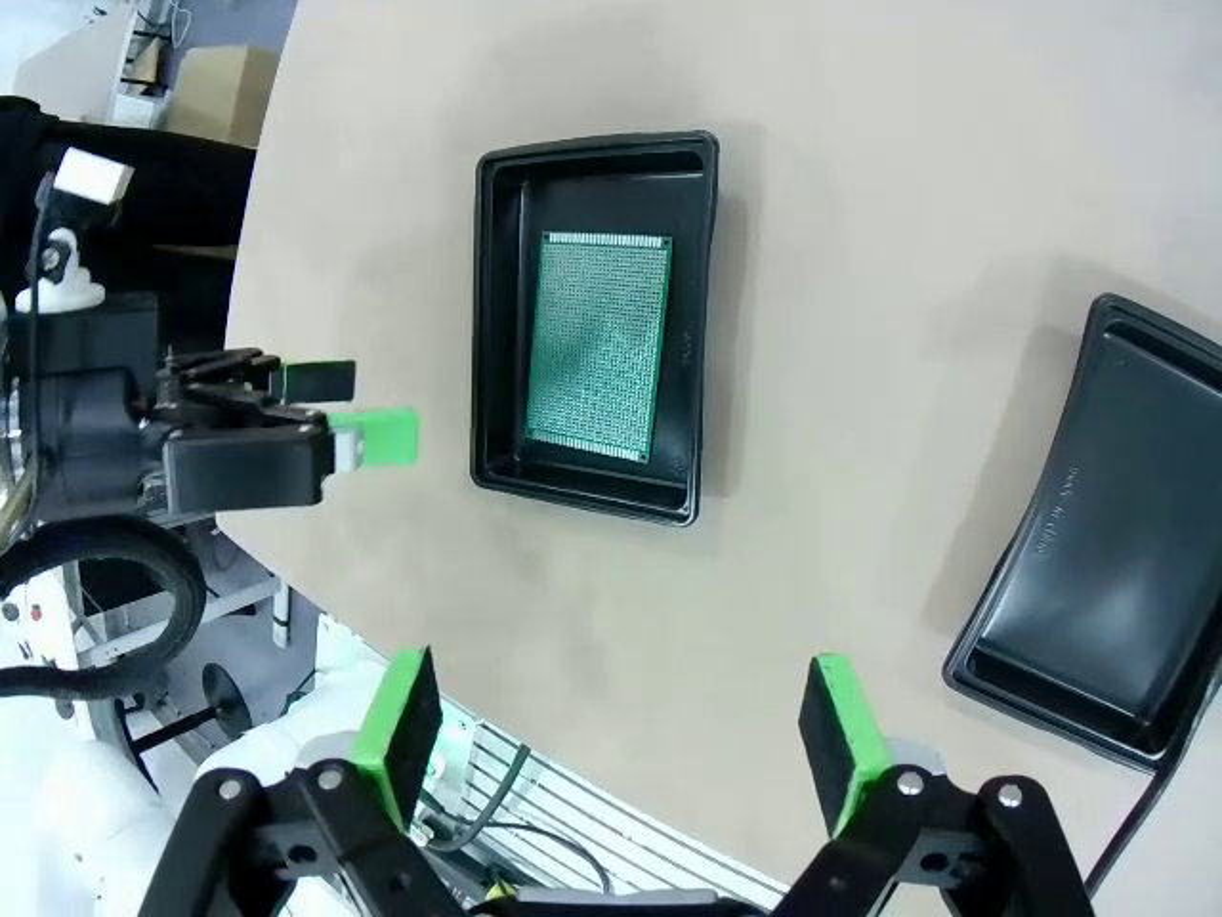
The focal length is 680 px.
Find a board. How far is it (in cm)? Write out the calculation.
Pixel: (602, 344)
Edges: (585, 452), (607, 233)
Apparent span = sqrt((607 - 585)^2 + (452 - 233)^2) = 220 px
Actual span: about 12.1 cm
Depth = focal length * actual span / apparent span = 680 * 12.1 / 220 = 37.4 cm
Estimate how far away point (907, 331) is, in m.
0.29
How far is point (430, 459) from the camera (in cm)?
43.9
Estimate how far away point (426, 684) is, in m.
0.13
